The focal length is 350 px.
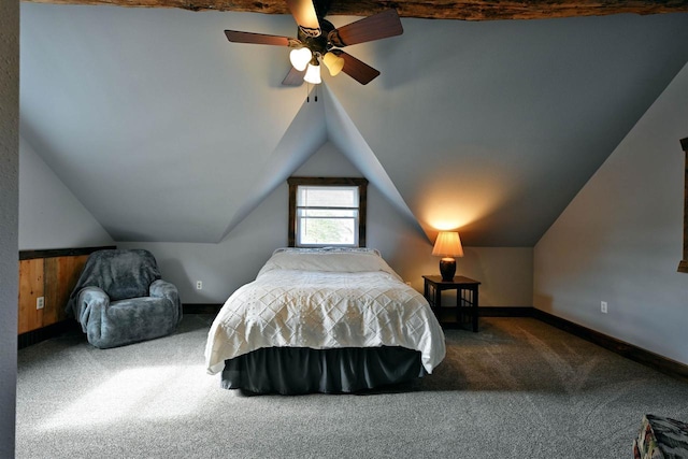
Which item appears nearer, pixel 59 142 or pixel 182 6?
pixel 182 6

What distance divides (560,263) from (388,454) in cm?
342

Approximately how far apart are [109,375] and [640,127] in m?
4.79

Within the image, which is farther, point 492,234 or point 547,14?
point 492,234

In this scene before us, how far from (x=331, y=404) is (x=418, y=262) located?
8.89 ft

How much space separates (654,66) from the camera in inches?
107

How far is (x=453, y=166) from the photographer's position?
3525 mm

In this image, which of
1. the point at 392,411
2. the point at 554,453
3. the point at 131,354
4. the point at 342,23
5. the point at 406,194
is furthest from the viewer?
the point at 406,194

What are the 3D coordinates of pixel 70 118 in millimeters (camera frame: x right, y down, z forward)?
(-2363, -956, 3018)

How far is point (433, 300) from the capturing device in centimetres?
442

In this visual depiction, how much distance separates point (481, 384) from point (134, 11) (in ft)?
11.8

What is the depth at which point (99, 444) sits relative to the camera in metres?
1.78

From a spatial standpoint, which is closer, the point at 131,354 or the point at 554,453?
the point at 554,453

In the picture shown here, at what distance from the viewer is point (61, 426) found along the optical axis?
1929 mm

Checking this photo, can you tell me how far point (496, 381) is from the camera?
101 inches

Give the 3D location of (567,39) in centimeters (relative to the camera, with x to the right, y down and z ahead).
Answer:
(165, -141, 259)

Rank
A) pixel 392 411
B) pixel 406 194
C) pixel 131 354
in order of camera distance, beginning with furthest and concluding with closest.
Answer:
pixel 406 194 > pixel 131 354 > pixel 392 411

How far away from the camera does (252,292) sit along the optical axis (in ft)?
8.23

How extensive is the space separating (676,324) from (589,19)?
240 centimetres

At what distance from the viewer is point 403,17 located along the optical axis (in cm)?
245

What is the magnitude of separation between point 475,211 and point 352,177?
1590 millimetres

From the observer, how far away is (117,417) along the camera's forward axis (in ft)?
6.67

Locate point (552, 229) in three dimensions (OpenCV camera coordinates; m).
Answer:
(2.56, 0.00, 4.30)
